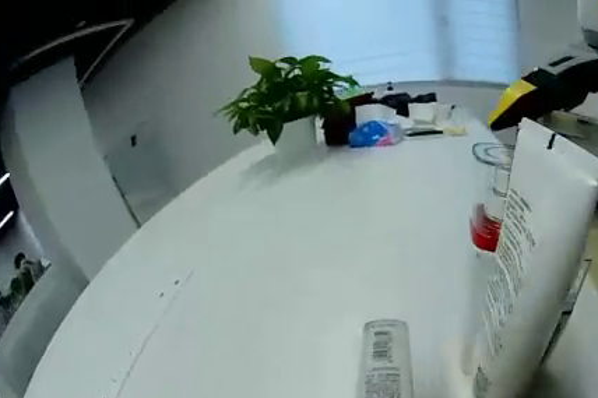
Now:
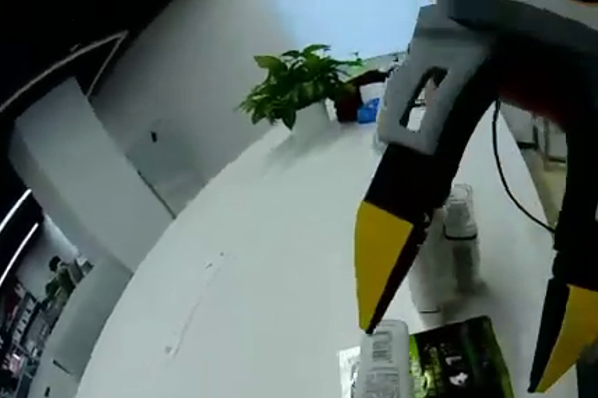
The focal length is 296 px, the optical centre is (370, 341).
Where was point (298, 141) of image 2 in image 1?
[280, 159]
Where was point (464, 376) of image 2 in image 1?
out of view
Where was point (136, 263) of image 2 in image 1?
[94, 271]
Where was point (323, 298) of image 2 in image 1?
[313, 369]
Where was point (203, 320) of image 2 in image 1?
[145, 371]
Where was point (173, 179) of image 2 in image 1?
[146, 191]
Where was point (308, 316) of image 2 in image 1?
[291, 395]
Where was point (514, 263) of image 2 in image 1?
[572, 336]
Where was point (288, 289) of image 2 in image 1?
[260, 347]
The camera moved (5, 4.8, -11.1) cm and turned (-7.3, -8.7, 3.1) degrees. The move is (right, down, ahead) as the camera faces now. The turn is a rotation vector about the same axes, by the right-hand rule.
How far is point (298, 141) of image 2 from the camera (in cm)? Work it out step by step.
Same point in image 1: (280, 159)
Lens distortion: too large to triangulate
Depth by eye ≈ 85.0 cm
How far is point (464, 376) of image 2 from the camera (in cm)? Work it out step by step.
Same point in image 1: out of view, so can't triangulate
Depth by eye ≈ 25.6 cm
